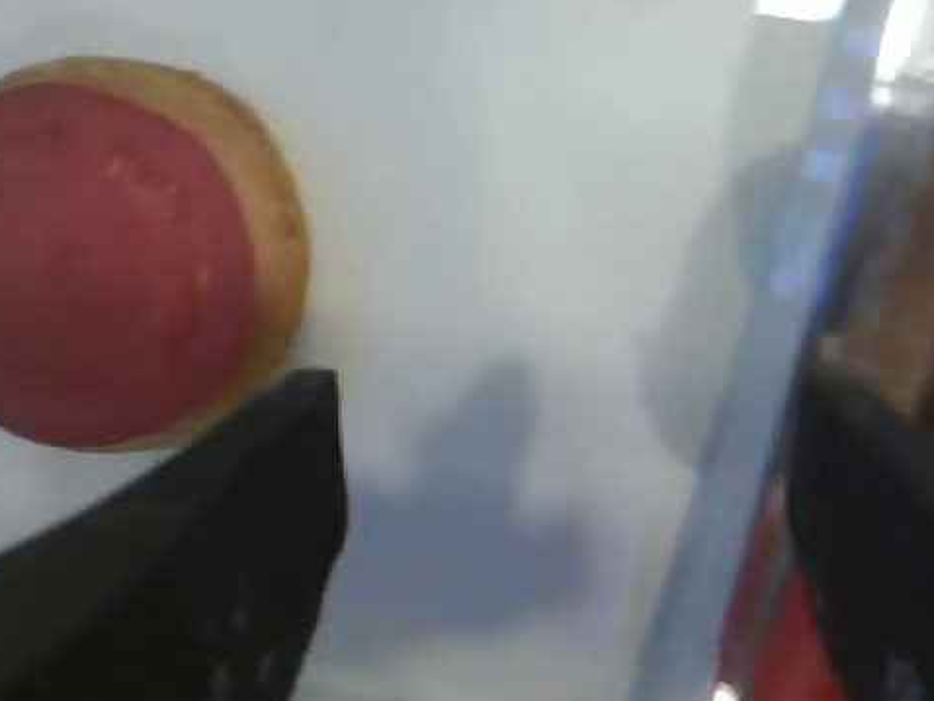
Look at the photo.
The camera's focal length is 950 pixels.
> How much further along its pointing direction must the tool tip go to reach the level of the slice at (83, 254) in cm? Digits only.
10.2
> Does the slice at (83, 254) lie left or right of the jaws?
left
